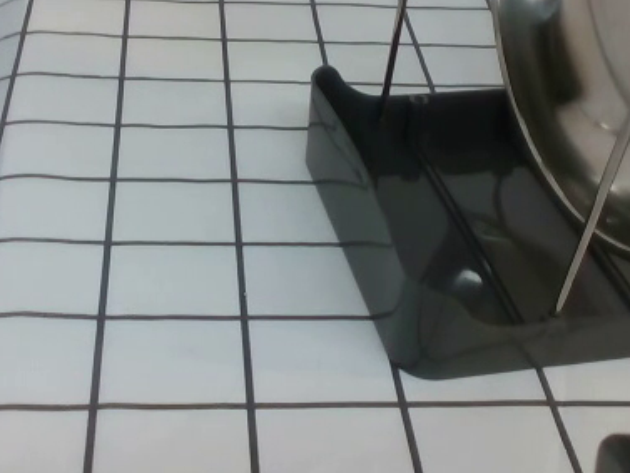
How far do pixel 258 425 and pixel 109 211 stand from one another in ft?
0.407

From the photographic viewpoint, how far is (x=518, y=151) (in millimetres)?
472

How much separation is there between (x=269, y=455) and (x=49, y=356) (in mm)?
86

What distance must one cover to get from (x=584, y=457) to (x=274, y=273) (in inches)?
5.16

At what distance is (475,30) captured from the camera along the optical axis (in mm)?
568

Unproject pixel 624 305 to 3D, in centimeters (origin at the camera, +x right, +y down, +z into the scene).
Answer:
(11.5, 2.6, 38.1)

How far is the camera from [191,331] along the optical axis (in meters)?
0.362

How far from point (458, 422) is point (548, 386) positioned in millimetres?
39

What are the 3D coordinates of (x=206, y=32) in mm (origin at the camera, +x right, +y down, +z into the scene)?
(-57, -108, 533)

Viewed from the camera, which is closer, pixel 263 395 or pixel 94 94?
pixel 263 395

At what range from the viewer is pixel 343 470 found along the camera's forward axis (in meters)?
0.323

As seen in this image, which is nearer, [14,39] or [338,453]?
[338,453]

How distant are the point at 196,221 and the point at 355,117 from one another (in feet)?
0.305

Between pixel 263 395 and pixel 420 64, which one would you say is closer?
pixel 263 395

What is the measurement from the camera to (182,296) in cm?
37.5

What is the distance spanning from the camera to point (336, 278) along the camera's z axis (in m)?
0.392

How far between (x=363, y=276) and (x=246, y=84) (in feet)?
0.510

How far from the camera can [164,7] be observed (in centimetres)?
55.0

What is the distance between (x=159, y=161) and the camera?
43.9 centimetres

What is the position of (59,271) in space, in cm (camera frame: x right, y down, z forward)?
(-9.7, 1.3, 37.9)

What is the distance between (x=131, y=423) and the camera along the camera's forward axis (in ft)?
1.079
